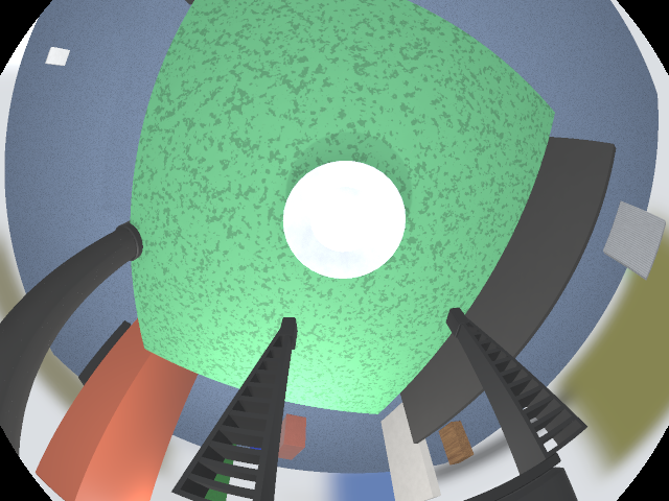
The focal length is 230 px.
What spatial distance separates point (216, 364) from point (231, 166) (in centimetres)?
53.5

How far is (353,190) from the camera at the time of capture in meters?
0.388

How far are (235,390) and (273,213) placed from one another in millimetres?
2020

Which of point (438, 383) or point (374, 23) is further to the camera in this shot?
point (438, 383)

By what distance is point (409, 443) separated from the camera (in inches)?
57.91

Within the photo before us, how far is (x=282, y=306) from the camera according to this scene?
1.573 ft

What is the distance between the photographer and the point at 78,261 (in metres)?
0.225

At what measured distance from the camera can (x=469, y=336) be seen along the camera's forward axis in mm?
122

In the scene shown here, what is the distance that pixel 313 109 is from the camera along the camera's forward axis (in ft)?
1.100

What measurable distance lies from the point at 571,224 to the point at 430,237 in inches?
15.67

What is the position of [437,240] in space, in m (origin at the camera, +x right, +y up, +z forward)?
(0.204, 0.020, 0.434)

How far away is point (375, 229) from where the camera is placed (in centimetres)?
41.6

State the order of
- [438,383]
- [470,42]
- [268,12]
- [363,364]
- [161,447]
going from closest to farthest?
[268,12] < [470,42] < [363,364] < [438,383] < [161,447]

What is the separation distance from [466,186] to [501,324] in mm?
403

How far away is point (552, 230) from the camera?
41.9cm

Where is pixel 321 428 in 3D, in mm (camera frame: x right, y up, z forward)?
(-141, -1921, 2023)

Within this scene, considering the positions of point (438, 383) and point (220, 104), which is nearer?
point (220, 104)
